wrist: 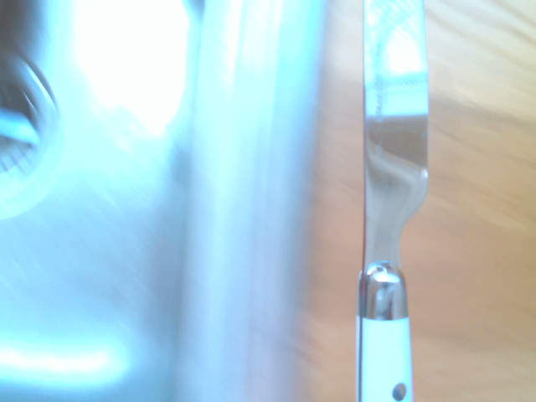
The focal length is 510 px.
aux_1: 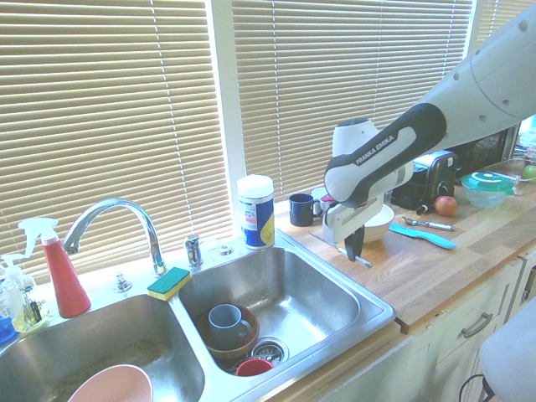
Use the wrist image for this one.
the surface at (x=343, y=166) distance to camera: 12.7 inches
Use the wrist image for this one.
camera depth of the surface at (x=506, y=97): 12.9 inches
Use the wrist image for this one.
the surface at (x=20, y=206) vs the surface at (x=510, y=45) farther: The surface at (x=20, y=206)
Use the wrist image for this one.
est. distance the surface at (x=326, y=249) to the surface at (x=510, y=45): 7.0 inches
